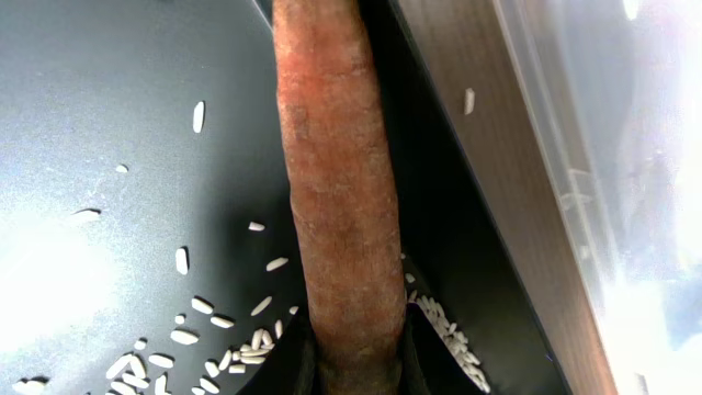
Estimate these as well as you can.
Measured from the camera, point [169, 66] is 7.3 centimetres away.
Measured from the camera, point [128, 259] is 8.0 centimetres away.
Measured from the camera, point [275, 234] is 9.1 centimetres away.
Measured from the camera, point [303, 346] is 7.1 centimetres away.
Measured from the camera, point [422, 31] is 9.4 centimetres away.
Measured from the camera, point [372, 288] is 7.0 centimetres away.
